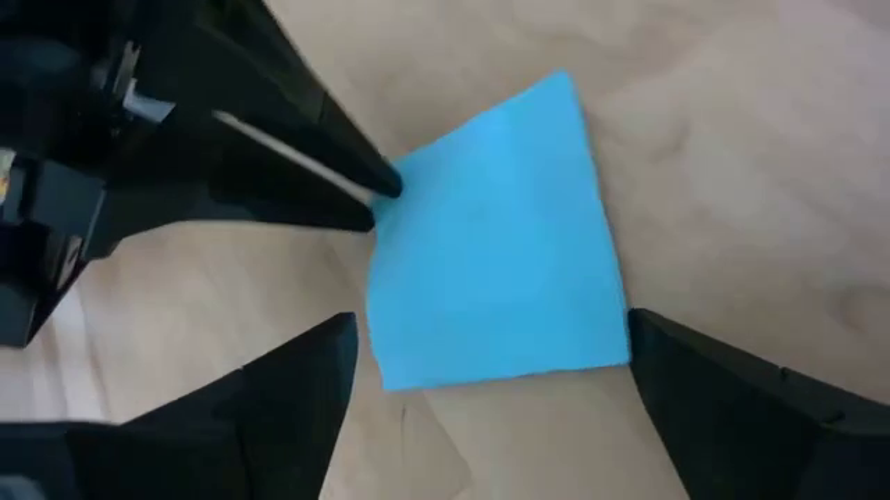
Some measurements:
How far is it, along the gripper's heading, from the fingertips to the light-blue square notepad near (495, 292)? Roughly 1.2cm
